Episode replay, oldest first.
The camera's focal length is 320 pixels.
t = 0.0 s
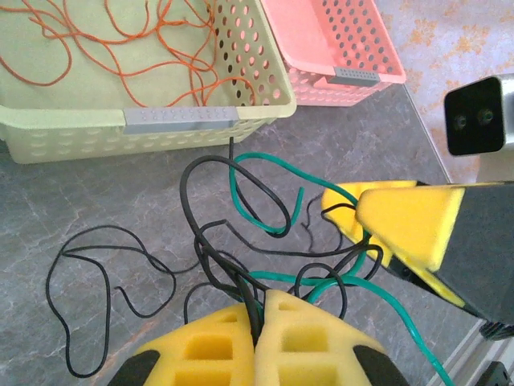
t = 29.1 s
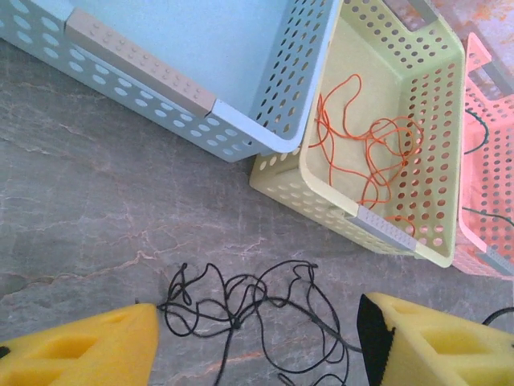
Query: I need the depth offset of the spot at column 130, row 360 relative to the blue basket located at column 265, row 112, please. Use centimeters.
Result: Approximately -19.2 cm
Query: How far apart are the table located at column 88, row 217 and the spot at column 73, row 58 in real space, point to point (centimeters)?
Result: Approximately 10.1 cm
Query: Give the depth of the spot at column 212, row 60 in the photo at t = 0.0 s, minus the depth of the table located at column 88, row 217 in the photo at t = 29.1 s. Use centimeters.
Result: 12.3 cm
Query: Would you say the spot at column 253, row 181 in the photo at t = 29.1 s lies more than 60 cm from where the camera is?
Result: No
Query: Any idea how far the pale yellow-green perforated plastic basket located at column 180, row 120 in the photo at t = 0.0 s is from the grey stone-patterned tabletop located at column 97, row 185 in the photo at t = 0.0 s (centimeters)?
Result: Approximately 9.3 cm
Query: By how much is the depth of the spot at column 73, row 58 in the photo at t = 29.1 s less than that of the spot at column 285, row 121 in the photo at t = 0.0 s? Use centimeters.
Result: 18.5 cm
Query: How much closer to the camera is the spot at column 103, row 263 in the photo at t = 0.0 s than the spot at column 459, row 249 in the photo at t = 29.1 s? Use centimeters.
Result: 15.5 cm
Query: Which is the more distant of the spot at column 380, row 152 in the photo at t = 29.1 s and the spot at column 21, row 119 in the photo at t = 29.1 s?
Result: The spot at column 380, row 152 in the photo at t = 29.1 s
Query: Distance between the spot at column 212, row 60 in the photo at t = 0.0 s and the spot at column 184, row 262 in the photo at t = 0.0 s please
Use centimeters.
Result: Approximately 21.2 cm
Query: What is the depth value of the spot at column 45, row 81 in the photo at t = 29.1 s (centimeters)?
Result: Approximately 21.0 cm
